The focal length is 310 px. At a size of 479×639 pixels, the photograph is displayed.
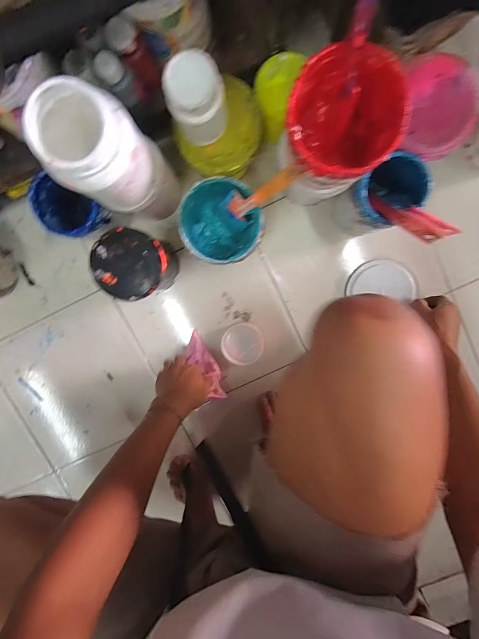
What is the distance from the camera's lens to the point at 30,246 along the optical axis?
23.21 inches

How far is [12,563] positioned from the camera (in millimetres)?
360

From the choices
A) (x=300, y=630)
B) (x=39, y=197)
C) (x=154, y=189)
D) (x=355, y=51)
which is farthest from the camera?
(x=39, y=197)

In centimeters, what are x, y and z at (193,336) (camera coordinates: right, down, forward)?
(-9.2, 3.3, 61.5)

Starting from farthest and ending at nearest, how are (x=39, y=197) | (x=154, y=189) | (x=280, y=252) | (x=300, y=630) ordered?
(x=280, y=252) > (x=39, y=197) > (x=154, y=189) > (x=300, y=630)

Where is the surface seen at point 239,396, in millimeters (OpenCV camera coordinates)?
(0, 154, 617)

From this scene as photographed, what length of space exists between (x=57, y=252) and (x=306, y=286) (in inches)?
19.02

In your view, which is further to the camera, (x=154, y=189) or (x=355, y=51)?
(x=154, y=189)

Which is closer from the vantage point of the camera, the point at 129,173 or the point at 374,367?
the point at 374,367

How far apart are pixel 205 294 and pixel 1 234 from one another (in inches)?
15.50

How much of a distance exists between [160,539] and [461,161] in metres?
0.79

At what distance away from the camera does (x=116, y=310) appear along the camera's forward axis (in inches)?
24.29

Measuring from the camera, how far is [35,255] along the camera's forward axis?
1.948 ft

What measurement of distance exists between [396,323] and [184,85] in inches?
13.43

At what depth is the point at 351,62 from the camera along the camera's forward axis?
12.41 inches

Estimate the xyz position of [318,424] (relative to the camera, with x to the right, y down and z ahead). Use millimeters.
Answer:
(71, 94, 278)

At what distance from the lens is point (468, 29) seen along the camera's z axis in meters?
0.50

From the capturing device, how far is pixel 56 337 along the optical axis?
2.034 feet

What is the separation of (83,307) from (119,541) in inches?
17.09

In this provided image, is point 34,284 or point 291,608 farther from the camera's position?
point 34,284

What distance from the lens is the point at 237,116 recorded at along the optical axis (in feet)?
1.44

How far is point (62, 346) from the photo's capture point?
624 mm

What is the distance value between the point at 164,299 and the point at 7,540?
406 mm
